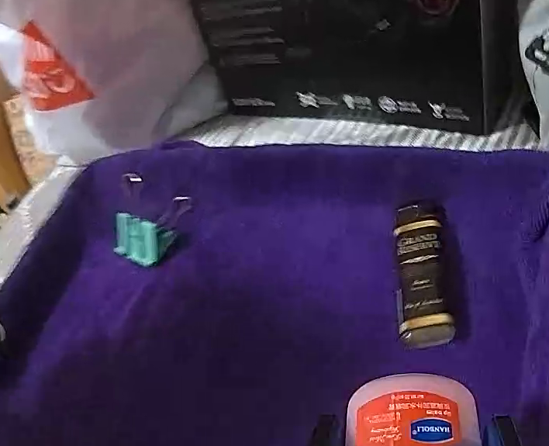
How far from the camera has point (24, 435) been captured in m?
0.238

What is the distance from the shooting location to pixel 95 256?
326 millimetres

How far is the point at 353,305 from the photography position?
0.717 feet

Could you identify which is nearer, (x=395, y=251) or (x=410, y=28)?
(x=395, y=251)

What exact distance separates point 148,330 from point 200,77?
221mm

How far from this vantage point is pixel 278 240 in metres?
0.268

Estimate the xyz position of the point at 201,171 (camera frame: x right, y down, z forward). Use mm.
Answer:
(-48, -34, 308)

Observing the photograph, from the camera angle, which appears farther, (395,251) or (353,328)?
(395,251)

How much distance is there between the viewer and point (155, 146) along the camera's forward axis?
0.335m

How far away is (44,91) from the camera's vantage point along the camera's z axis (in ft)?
1.159

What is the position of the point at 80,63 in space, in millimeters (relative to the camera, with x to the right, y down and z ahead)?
(-151, -120, 325)

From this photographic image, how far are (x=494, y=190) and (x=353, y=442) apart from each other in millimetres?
156

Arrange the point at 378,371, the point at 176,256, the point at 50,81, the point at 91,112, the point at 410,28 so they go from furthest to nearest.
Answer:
the point at 91,112 > the point at 50,81 > the point at 176,256 > the point at 410,28 > the point at 378,371

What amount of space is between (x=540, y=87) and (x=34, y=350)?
0.347m

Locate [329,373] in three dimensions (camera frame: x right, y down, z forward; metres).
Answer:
(0.023, 0.064, 0.198)

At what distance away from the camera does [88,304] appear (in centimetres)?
29.3

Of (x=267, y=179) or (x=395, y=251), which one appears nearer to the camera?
(x=395, y=251)

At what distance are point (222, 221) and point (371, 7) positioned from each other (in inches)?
6.19

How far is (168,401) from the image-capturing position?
0.717 feet

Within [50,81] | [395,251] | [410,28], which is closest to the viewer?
[395,251]

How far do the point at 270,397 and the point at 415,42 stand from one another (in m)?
0.214

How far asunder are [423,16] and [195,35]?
18.8 cm

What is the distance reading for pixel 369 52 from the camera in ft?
0.954
